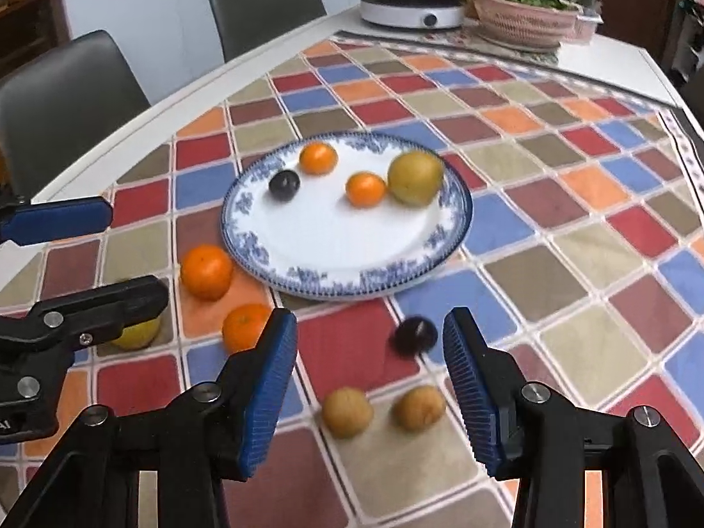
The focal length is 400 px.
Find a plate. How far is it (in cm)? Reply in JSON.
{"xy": [429, 245], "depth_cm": 30.0}
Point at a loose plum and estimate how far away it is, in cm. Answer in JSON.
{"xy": [414, 336], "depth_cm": 23.1}
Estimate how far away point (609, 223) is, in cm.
33.2
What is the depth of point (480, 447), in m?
0.07
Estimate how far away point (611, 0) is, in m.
1.72
